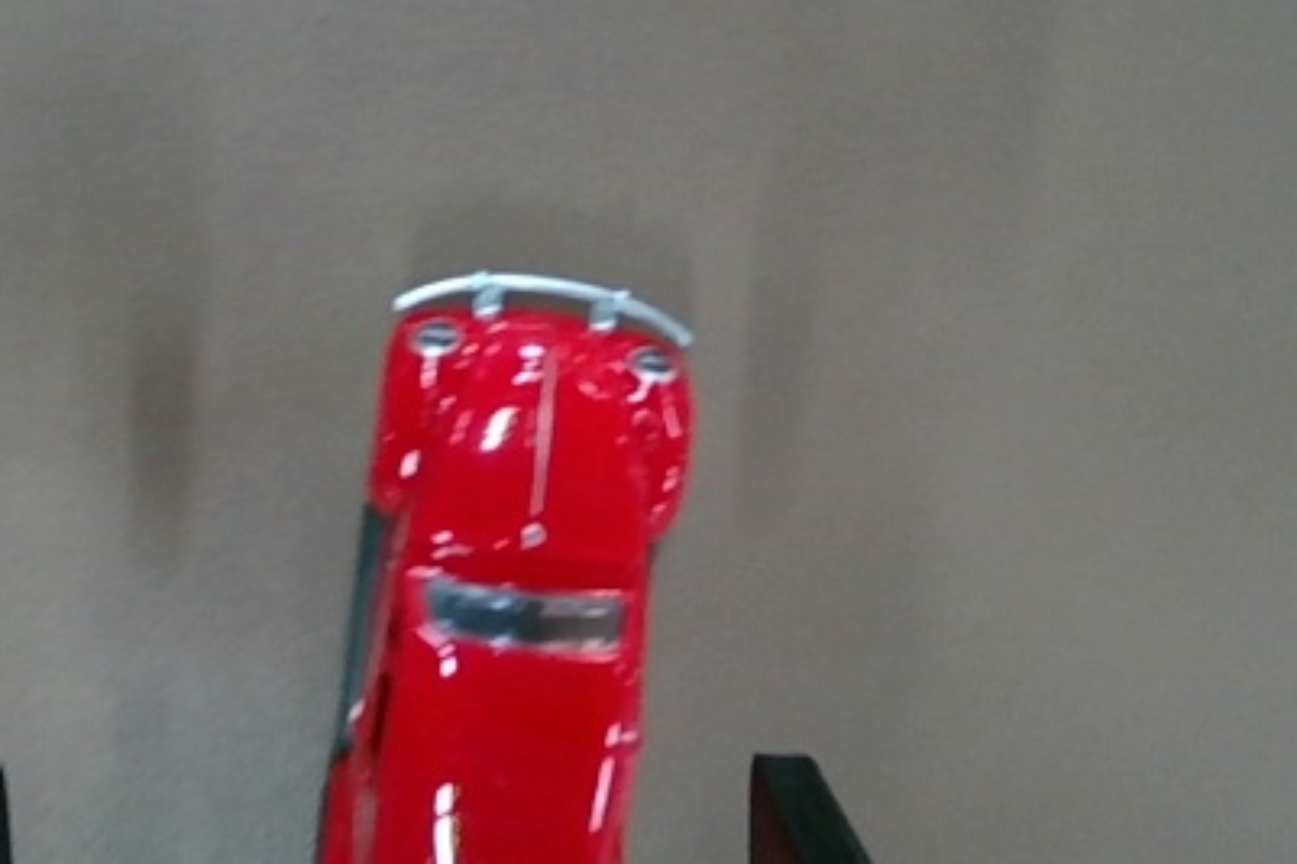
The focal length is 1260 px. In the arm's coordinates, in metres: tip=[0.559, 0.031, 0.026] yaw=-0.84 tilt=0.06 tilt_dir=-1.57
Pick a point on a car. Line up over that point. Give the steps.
Car: pixel (532, 451)
Spot straight below the gripper: (387, 784)
Error right in the picture ≈ 0.020 m
Error up in the picture ≈ 0.044 m
Picture right, in the arm's axes = (cos(yaw), sin(yaw)) = (cos(-0.84), sin(-0.84)) = (0.667, -0.745)
Picture up, in the arm's axes = (-sin(yaw), cos(yaw)) = (0.745, 0.667)
Move = error right · picture right + error up · picture up = 0.020 · (0.667, -0.745) + 0.044 · (0.745, 0.667) = (0.046, 0.014) m
New position = tip + move = (0.559, 0.031) + (0.046, 0.014) = (0.605, 0.045) m
Distance to move = √(0.046² + 0.014²) = 0.048 m
Already lined up (within 0.02 m)? 0.048 ≥ 0.02, so no
